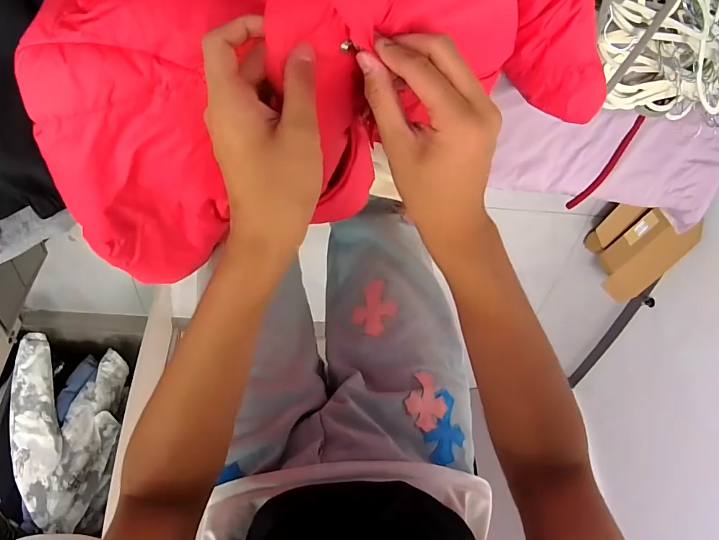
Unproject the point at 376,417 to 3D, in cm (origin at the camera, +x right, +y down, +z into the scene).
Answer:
(2.2, 16.3, 47.8)

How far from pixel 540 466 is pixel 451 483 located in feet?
0.477

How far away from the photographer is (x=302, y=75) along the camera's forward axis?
0.236m

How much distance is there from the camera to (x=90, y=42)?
0.707 ft

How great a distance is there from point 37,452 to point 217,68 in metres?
1.532

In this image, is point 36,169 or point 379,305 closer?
point 36,169

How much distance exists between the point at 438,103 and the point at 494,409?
0.763 ft

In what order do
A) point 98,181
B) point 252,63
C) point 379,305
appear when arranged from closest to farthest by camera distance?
1. point 252,63
2. point 98,181
3. point 379,305

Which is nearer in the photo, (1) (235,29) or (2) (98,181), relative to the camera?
(1) (235,29)

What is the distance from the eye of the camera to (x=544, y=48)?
442 mm

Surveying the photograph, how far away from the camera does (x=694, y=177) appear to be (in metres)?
0.779

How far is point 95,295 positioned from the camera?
1578 mm

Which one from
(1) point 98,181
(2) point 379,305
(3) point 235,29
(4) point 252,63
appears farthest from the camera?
(2) point 379,305

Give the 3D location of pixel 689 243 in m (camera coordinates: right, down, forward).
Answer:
(1.386, -0.101, 1.467)

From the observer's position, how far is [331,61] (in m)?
0.255

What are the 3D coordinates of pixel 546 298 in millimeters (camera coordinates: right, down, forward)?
(856, 128, 1898)

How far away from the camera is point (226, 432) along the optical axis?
1.002ft

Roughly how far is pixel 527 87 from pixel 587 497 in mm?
478

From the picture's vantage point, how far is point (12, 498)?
1061 millimetres

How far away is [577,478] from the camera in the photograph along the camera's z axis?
288mm

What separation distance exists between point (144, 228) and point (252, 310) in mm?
188

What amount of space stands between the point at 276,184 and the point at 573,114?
475mm

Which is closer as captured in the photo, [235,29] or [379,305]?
[235,29]
